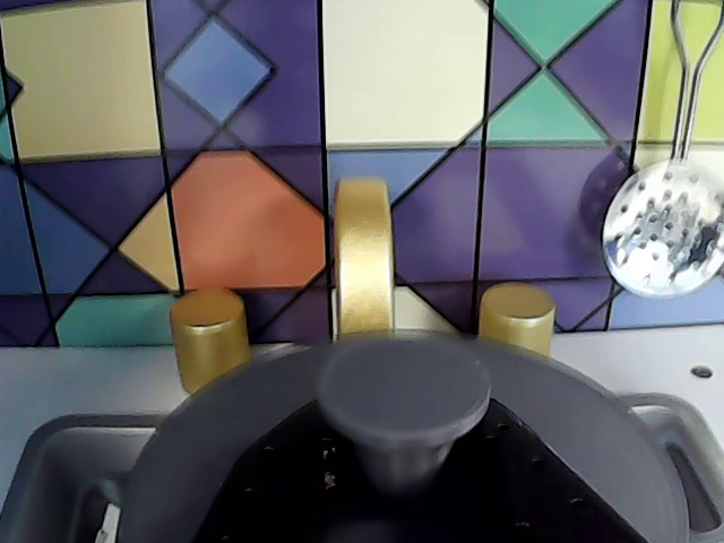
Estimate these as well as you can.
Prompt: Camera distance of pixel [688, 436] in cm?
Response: ~25.0 cm

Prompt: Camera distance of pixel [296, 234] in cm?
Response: ~28.9 cm

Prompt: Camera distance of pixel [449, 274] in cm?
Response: ~29.8 cm

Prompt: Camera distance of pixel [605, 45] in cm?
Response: ~25.4 cm

